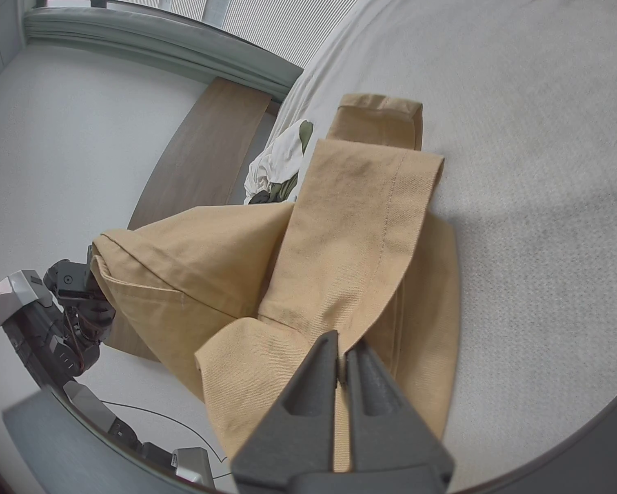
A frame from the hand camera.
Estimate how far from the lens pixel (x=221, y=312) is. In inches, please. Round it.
Roughly 6 in.

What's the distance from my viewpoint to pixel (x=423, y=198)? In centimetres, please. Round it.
Roughly 7 cm.

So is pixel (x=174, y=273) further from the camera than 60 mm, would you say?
Yes.

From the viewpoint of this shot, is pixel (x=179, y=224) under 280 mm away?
Yes.

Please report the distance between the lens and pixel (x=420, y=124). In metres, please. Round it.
Roughly 0.10 m.

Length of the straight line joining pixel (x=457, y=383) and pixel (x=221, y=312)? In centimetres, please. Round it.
Roughly 15 cm.

